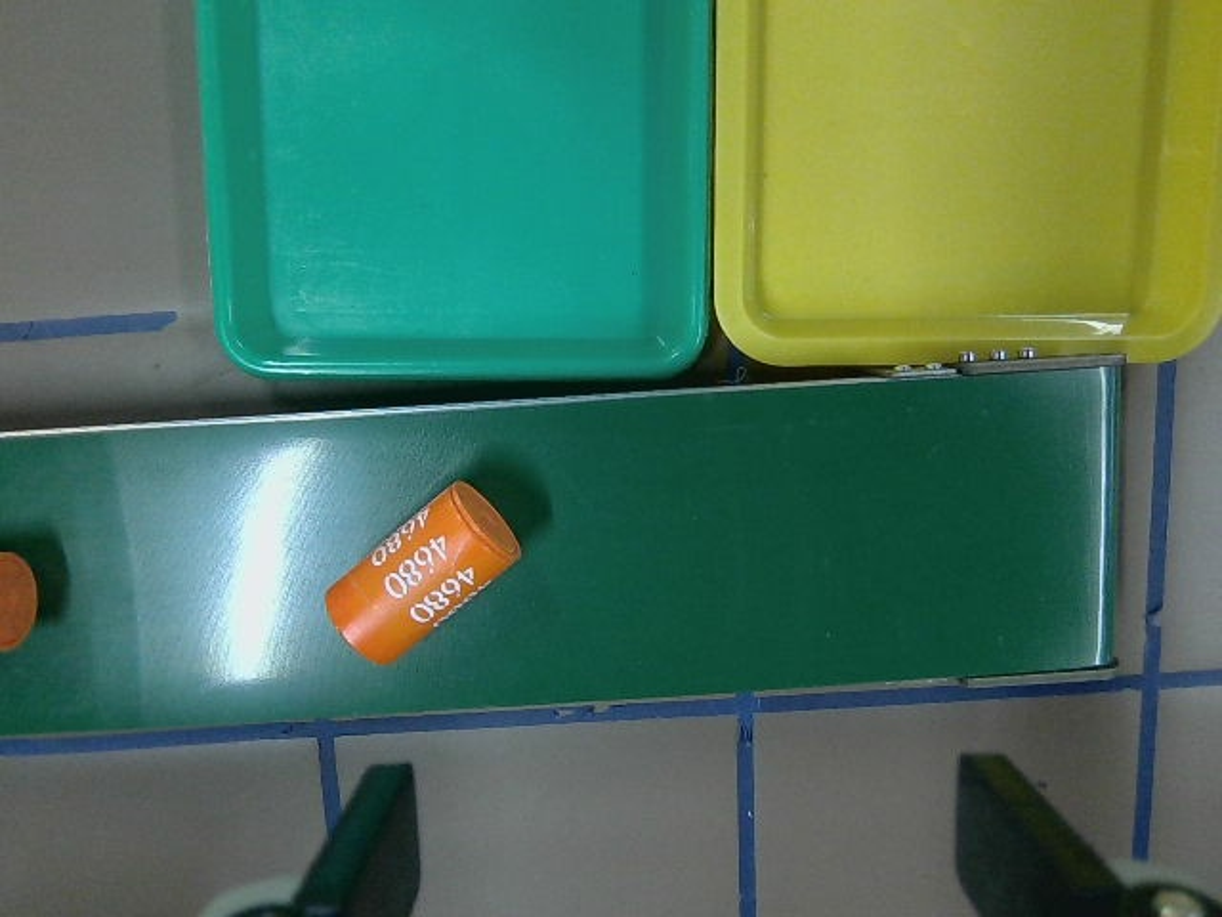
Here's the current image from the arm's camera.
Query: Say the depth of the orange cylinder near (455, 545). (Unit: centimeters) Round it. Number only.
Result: 40
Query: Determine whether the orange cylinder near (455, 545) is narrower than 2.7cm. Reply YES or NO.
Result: NO
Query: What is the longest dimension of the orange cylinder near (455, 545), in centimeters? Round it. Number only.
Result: 9
